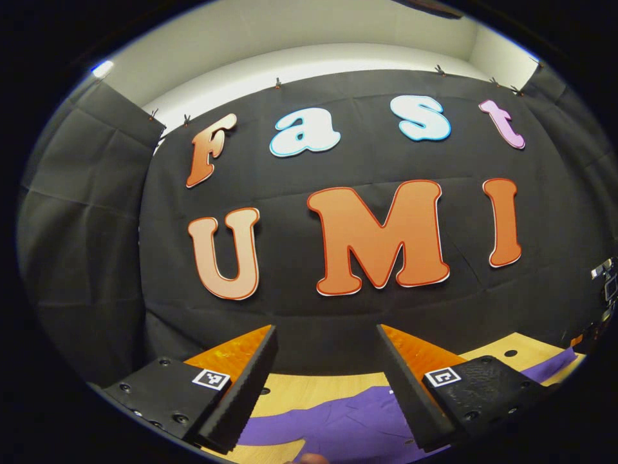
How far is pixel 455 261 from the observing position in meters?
0.48

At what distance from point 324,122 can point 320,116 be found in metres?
0.04

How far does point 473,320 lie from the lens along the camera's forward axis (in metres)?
0.43

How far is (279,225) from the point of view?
0.63 meters

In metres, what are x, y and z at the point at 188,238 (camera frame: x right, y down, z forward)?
(-0.492, 0.026, 0.742)

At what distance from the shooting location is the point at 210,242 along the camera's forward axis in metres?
0.70

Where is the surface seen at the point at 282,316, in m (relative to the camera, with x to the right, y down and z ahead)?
(-0.088, 0.302, 0.596)

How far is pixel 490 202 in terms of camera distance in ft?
1.50

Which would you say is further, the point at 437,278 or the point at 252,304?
the point at 252,304

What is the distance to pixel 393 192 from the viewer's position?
554 mm

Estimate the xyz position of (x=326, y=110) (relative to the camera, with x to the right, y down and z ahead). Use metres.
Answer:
(0.057, -0.531, 0.665)

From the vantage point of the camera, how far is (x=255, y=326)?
617 mm

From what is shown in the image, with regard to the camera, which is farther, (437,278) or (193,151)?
(193,151)

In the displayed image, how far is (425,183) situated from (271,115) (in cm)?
67.5

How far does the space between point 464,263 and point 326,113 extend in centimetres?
74.9

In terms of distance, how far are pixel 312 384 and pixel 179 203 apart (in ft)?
3.24

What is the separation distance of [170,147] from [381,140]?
111.3 centimetres

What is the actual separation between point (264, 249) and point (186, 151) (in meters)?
0.77

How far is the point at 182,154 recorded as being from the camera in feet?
2.82

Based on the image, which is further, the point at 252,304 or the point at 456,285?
the point at 252,304

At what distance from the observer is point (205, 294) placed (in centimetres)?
68.1
